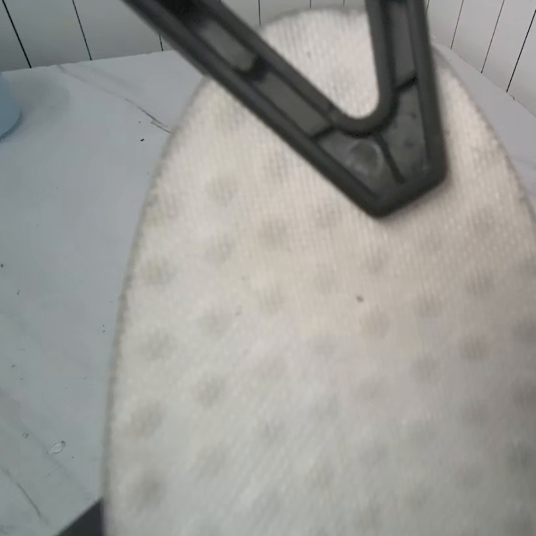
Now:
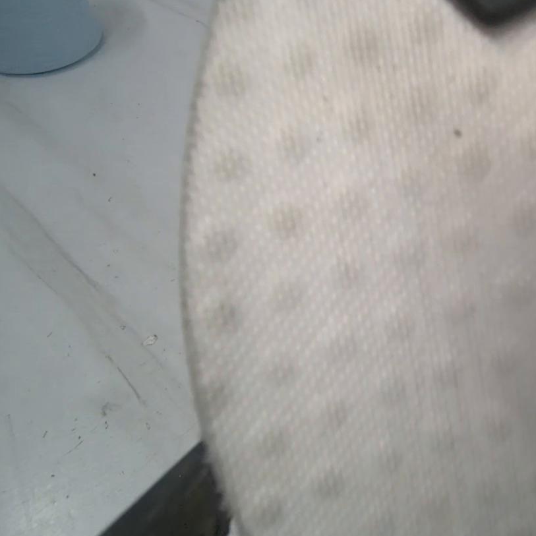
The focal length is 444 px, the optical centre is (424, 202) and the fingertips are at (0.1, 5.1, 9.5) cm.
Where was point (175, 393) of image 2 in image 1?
[82, 505]
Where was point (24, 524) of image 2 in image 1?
out of view
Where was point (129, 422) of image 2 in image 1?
out of view
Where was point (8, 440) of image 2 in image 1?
out of view
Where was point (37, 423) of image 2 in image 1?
out of view
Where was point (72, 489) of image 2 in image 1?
out of view
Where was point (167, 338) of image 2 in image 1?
[76, 444]
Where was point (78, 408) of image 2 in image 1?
out of view
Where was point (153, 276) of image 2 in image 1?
[64, 375]
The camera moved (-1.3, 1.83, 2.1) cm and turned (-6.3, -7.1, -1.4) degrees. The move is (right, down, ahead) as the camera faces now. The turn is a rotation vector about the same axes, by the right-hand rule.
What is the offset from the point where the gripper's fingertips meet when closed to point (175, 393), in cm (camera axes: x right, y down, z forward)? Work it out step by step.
Same point in image 1: (82, 505)
Lens distortion: small, but non-square pixels can throw off triangulation
Estimated depth: about 25.2 cm
Right of the camera: about -14.1 cm
Down from the camera: about 10.1 cm
From the fingertips = (right, down, depth) - fingertips = (-14.1, 10.1, 25.2) - (0.1, 5.1, 9.5) = (-14.2, 5.0, 15.7) cm
If I closed now, would that point be between the fingertips? no
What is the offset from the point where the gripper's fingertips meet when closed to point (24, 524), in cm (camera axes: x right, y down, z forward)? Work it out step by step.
Same point in image 1: out of view, so can't triangulate
Estimated depth: about 20.8 cm
Right of the camera: about -18.8 cm
Down from the camera: about 14.2 cm
From the fingertips = (right, down, depth) - fingertips = (-18.8, 14.2, 20.8) - (0.1, 5.1, 9.5) = (-18.9, 9.1, 11.3) cm
If I closed now, would that point be between the fingertips? no
